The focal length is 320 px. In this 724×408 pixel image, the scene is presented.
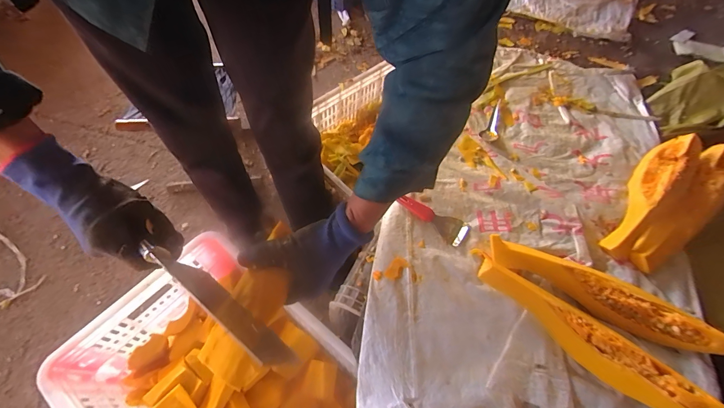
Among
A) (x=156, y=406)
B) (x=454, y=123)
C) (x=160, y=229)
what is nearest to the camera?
(x=454, y=123)

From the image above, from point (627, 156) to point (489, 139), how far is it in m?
0.30

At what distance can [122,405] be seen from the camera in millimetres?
655

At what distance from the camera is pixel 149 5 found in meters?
0.39

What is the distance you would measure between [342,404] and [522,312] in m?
0.45

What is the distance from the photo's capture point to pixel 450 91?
0.30 m

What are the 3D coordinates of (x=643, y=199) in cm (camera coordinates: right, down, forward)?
(55.2, -0.8, 63.3)

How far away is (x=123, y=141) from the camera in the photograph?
1.20 m

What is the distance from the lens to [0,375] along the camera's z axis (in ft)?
2.61

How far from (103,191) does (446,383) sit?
520 millimetres

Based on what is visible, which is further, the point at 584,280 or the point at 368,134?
the point at 368,134

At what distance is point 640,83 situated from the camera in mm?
931

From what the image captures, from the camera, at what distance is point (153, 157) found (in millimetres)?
1228

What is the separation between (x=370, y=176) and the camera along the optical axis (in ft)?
1.11

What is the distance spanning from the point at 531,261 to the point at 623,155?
0.40 meters

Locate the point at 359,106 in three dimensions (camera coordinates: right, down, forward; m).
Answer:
(-0.007, -0.332, 1.096)

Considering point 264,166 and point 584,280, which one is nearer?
point 584,280

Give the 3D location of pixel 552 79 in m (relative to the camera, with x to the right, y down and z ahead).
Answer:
(0.540, -0.353, 0.915)

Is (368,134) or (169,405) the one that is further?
(368,134)

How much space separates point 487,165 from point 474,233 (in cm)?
18.3

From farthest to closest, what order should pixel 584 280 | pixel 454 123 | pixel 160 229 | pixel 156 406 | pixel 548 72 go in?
1. pixel 548 72
2. pixel 156 406
3. pixel 584 280
4. pixel 160 229
5. pixel 454 123

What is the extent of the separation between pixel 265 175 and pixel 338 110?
363 millimetres

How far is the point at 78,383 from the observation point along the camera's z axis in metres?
0.60
